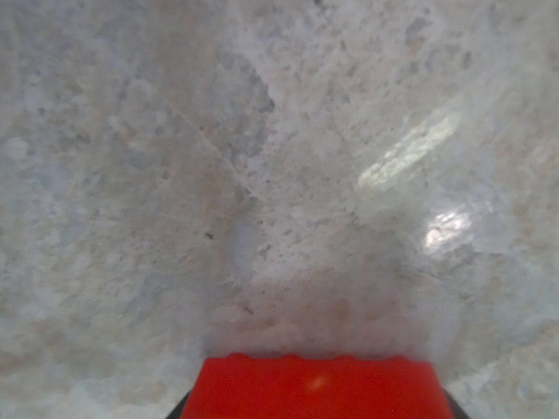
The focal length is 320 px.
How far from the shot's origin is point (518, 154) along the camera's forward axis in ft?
0.226

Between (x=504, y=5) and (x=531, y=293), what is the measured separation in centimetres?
6.7

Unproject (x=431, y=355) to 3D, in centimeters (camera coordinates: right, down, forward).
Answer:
(4.5, 4.1, 8.9)

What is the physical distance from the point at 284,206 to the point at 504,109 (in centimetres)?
5.4

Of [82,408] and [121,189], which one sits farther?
[82,408]

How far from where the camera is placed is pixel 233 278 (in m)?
0.089

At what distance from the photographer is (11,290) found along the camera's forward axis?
3.88 inches

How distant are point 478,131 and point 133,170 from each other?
0.265 ft

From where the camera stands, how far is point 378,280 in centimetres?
8.4

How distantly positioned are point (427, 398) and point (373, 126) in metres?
0.065

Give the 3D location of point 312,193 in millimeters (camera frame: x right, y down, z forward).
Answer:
(8, -3, 78)

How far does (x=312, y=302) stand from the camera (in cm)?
8.8

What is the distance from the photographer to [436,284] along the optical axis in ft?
0.268

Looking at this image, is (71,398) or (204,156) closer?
(204,156)

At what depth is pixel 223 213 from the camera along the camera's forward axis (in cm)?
8.3

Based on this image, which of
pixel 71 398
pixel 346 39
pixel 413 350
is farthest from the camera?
pixel 71 398

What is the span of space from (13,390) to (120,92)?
0.325 ft

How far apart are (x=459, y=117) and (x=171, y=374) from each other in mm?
105

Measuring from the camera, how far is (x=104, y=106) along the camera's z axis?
0.078m

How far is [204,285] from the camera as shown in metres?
0.090

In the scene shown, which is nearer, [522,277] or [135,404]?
[522,277]

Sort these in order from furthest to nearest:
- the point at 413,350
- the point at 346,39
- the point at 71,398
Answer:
the point at 71,398 → the point at 413,350 → the point at 346,39

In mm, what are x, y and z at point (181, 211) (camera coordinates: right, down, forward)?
(-24, 1, 84)
